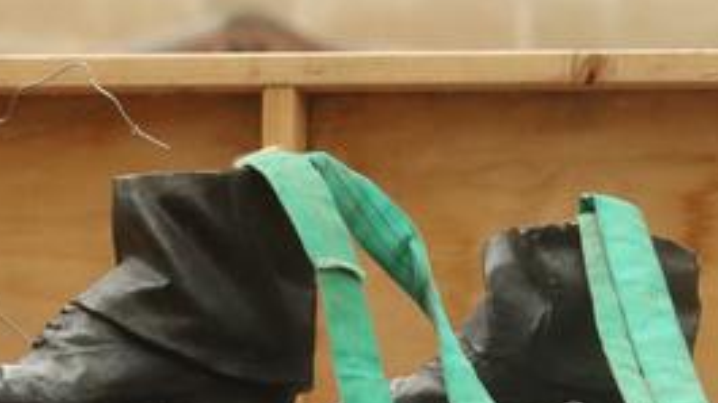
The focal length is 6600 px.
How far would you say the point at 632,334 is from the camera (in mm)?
6836

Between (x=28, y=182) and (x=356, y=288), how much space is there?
121 inches

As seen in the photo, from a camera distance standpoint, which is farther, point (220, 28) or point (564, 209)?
point (220, 28)

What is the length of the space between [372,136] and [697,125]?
470mm

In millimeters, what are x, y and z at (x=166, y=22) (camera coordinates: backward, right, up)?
(-22500, -656, 610)

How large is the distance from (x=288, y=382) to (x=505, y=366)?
1.47ft

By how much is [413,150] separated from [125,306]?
2.69m

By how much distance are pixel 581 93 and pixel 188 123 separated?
22.3 inches

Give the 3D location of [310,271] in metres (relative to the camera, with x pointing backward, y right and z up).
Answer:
(-6.91, -0.05, -0.07)

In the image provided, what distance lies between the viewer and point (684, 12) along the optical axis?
23.2m

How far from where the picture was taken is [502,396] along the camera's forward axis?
24.1ft

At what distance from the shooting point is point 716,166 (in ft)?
31.1

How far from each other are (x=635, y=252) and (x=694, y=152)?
8.39ft

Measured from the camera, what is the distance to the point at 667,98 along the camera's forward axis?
9.49 meters

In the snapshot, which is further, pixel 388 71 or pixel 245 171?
pixel 388 71

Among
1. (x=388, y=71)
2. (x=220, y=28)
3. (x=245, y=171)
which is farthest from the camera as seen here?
(x=220, y=28)

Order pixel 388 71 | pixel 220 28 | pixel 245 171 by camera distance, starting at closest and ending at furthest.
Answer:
pixel 245 171 → pixel 388 71 → pixel 220 28

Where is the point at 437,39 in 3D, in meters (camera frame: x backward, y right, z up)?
(-22.76, 0.27, 0.56)

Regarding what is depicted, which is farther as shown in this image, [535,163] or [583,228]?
[535,163]

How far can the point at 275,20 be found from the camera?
22527mm

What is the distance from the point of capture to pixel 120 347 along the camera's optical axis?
685 centimetres

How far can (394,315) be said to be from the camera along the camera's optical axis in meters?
9.46

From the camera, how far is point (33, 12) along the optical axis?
22.4 metres
